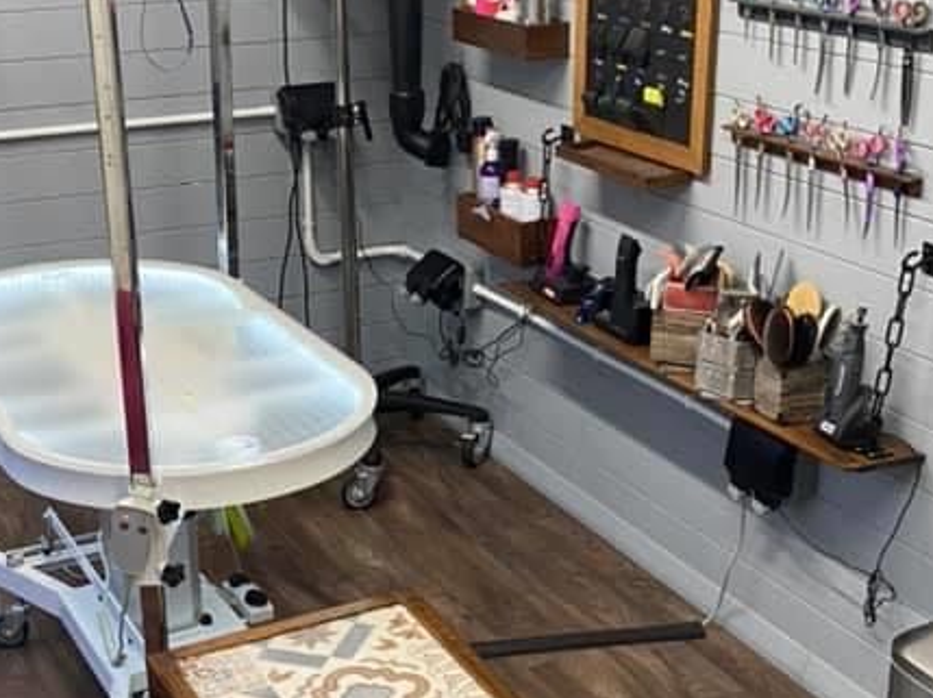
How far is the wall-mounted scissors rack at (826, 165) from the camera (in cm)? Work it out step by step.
Opposite edges: (730, 125), (923, 181)
Real size ≈ 40.1 cm
Size in the image = sqrt((923 - 730)^2 + (181 - 125)^2) = 201 px
Focal length ≈ 1630 px
Distance from the camera = focal length * real size / size in the image = 1630 * 40.1 / 201 = 325.2 cm
